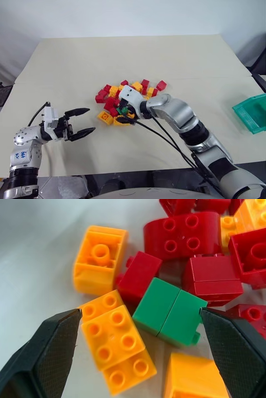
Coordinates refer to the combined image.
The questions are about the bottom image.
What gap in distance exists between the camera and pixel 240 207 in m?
0.121

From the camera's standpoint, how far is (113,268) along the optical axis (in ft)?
0.386

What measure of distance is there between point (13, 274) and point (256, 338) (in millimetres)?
167

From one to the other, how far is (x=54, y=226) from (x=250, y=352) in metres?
0.170

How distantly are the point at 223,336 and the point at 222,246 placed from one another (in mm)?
70

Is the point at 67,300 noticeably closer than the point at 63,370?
No

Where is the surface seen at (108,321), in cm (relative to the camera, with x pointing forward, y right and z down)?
(10.3, -1.5, 1.4)

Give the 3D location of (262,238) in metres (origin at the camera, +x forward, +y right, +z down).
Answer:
(0.104, 0.078, -0.036)

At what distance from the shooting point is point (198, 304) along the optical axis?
0.339 ft

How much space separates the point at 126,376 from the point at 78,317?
1.67 inches

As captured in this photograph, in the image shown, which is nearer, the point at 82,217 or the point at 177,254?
the point at 177,254

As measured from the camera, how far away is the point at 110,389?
95mm

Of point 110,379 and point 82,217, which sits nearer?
point 110,379

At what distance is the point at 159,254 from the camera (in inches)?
4.66

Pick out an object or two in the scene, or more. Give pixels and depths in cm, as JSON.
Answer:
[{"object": "green block", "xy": [166, 311], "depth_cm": 10.3}]

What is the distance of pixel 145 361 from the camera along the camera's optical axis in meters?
0.099

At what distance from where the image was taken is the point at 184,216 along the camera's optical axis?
0.115 metres

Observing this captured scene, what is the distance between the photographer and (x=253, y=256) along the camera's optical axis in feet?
0.338
